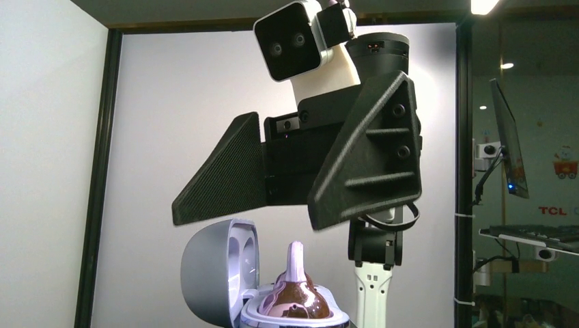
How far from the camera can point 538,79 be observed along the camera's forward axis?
7.920ft

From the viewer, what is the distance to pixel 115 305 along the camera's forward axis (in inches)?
34.25

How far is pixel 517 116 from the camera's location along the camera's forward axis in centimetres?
240.3

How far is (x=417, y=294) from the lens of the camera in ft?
2.446

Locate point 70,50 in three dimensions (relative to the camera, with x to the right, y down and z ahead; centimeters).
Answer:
(-60.3, -31.4, 80.0)

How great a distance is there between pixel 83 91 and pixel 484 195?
270.8 centimetres

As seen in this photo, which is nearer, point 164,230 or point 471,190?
point 471,190

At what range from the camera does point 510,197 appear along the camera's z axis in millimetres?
2356

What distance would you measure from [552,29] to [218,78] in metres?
2.984

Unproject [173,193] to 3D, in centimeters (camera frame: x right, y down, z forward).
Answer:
(-35.2, 7.9, 87.8)

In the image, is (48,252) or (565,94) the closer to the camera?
(48,252)

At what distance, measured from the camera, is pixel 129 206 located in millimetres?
896

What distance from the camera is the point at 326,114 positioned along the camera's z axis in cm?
19.0

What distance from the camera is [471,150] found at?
2.402ft

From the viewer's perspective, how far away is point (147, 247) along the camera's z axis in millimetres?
873

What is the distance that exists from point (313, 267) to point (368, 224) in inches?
12.65

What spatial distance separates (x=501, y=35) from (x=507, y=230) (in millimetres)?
2595

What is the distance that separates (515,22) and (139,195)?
10.311 ft

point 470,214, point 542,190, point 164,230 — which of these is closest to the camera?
point 470,214

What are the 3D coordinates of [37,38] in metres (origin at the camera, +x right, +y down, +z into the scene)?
(-0.612, -0.308, 0.708)

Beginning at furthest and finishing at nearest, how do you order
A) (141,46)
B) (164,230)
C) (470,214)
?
1. (141,46)
2. (164,230)
3. (470,214)

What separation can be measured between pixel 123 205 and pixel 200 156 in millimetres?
285

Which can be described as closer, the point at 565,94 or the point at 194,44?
the point at 194,44
